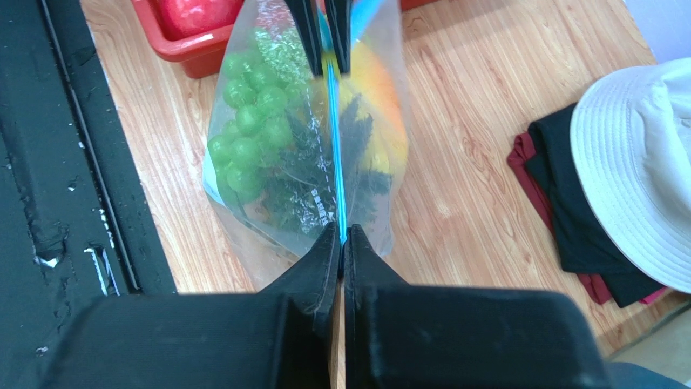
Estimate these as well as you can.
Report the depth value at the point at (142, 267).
346 mm
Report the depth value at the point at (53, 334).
308 mm
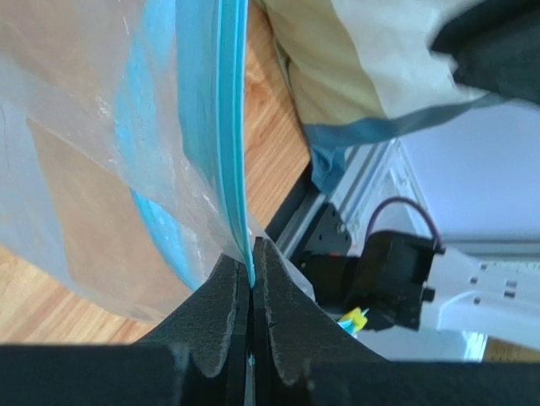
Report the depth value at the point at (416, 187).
822 mm
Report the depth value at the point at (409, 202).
767 mm
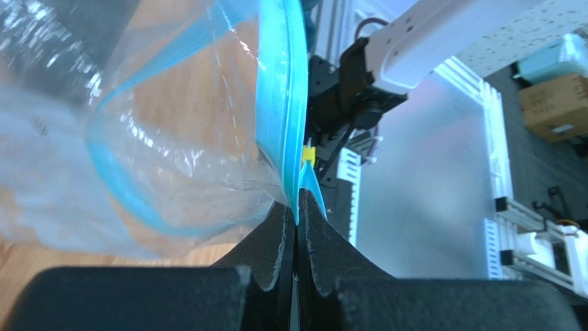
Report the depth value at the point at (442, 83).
794 mm
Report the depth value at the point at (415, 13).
356 mm
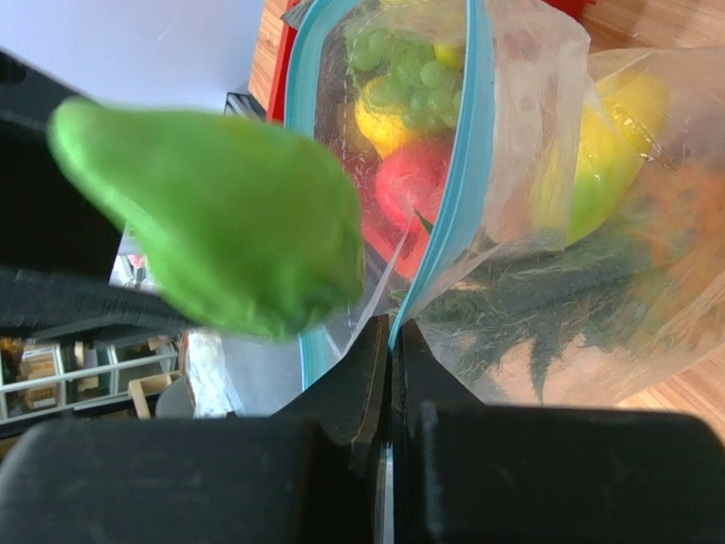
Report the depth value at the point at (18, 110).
127 mm
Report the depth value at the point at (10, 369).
3918 mm
